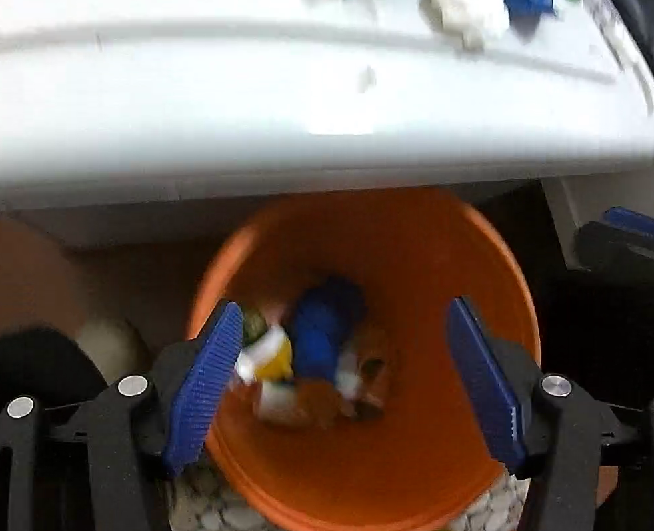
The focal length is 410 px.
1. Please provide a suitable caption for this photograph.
A robotic gripper is positioned above an orange bucket containing assorted small items.
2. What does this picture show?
The picture shows a downward view between two gripper jaws into an orange bucket of mixed items, beside the edge of a white surface.
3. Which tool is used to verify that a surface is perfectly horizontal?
A spirit level.
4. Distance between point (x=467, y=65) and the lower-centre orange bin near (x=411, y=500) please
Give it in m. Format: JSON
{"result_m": 0.291}
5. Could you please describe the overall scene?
A gripper with two dark jaws and blue ribbed pads is held over an orange bucket that contains a jumble of blue, white, yellow and brown items. A glossy white surface extends across the top of the view, with a few small objects near its upper right. Part of a pebble-patterned floor is visible below the bucket.
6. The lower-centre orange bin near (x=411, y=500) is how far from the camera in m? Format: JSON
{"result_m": 0.260}
